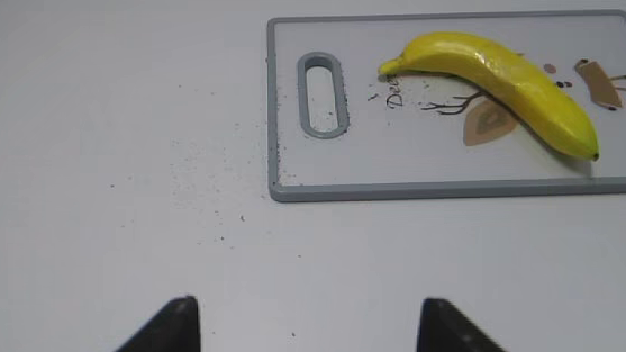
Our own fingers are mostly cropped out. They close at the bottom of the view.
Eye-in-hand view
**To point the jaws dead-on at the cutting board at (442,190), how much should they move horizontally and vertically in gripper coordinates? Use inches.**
The gripper should go 4.1 inches to the right and 2.7 inches down.

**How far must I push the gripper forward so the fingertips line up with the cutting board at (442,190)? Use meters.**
0.286 meters or so.

